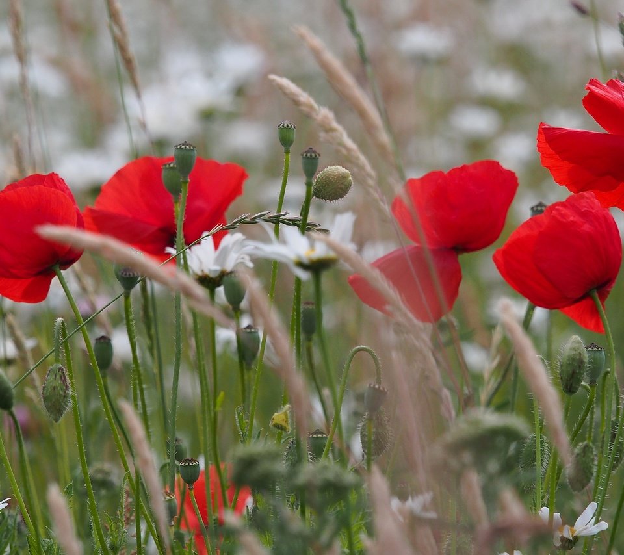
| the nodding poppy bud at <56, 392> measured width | 1.0 centimetres |
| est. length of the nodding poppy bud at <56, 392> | 2.1 centimetres |
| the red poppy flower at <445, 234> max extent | 7.4 centimetres |
